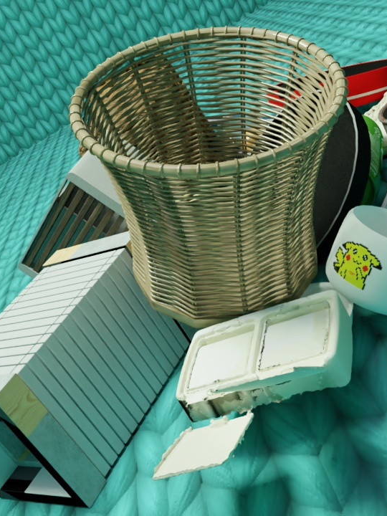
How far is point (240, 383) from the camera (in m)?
0.476
